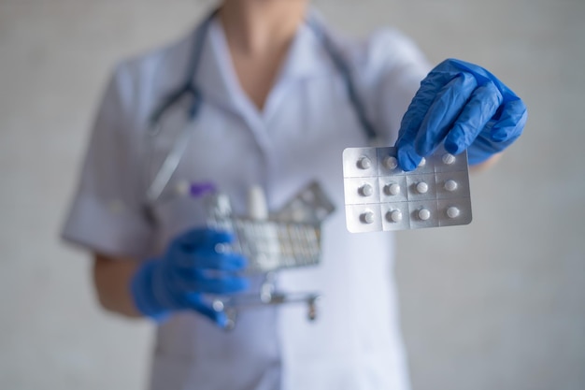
In the depth comparison of the blue rubber glove @ (x=460, y=115) and the coat collar @ (x=226, y=76), the closer one is the blue rubber glove.
Along its longest axis, the blister pack of pills @ (x=404, y=191) measures 8.7 cm.
The real-world width of the blue rubber glove @ (x=460, y=115) is close to 9.4 cm.
Measured across, the stethoscope @ (x=199, y=99) comes to 14.8 cm.
From the camera's viewpoint, the farther of the blister pack of pills @ (x=404, y=191) and the stethoscope @ (x=199, y=99) is the stethoscope.
